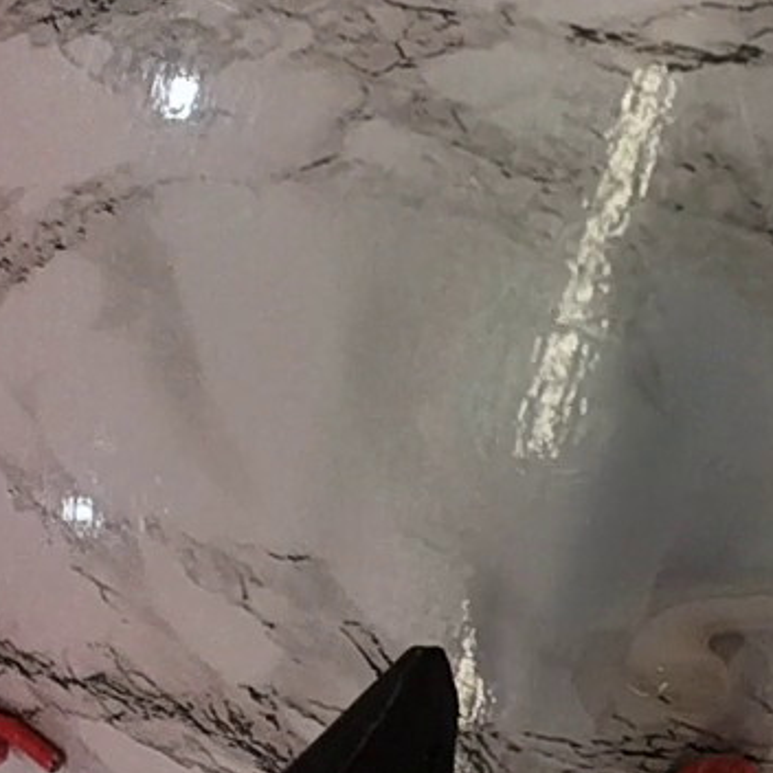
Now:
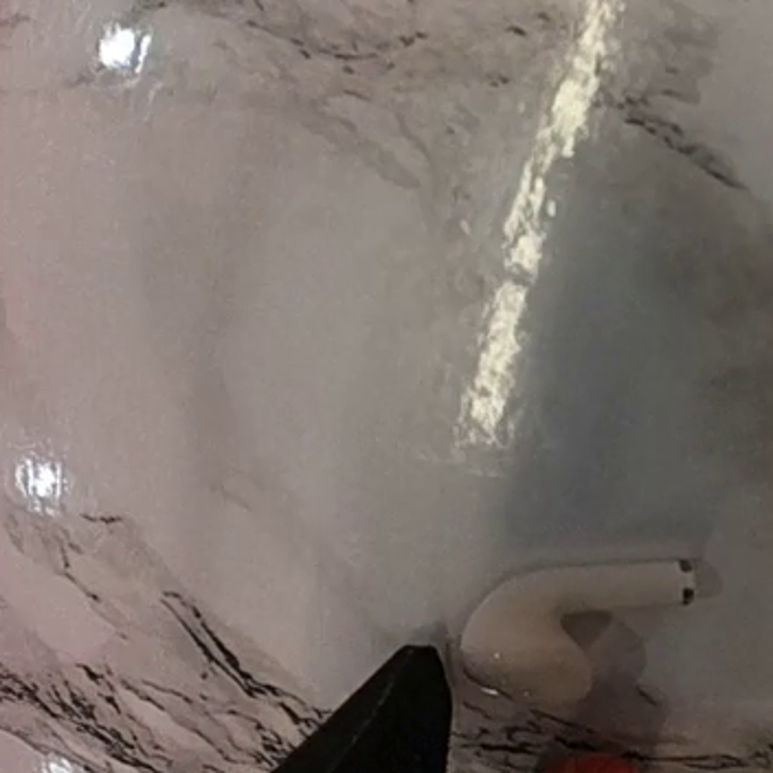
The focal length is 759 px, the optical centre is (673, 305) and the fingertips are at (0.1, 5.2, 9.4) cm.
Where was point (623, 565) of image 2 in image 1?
[760, 596]
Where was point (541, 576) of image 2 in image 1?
[695, 604]
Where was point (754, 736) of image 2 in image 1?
out of view
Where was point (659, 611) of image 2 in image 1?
out of view
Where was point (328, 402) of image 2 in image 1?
[516, 462]
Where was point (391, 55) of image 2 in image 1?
[582, 181]
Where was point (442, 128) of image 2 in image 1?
[625, 244]
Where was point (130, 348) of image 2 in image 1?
[332, 411]
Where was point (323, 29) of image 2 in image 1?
[523, 154]
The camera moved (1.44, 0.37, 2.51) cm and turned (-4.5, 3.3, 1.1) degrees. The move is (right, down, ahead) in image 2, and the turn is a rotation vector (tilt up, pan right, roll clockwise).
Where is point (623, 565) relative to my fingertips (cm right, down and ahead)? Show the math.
Same point in image 1: (760, 596)
Lens distortion: too large to triangulate
Depth ~ 9.6 cm
Right of the camera = (x - centre x) * depth / focal length = (623 - 673) * 9.6 / 759 = -0.6 cm
Down from the camera = (y - centre y) * depth / focal length = (565 - 305) * 9.6 / 759 = 3.3 cm
From the fingertips = (right, down, depth) - fingertips = (-0.6, 3.3, 9.6) - (0.1, 5.2, 9.4) = (-0.7, -1.9, 0.2) cm
Would the fingertips close on that exact spot? maybe
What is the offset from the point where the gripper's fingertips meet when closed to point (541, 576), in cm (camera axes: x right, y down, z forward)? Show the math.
Same point in image 1: (695, 604)
Lens distortion: too large to triangulate
Depth ~ 9.6 cm
Right of the camera ~ -1.8 cm
Down from the camera ~ 3.6 cm
From the fingertips = (right, down, depth) - fingertips = (-1.8, 3.6, 9.6) - (0.1, 5.2, 9.4) = (-1.9, -1.6, 0.2) cm
Would the fingertips close on that exact spot? maybe
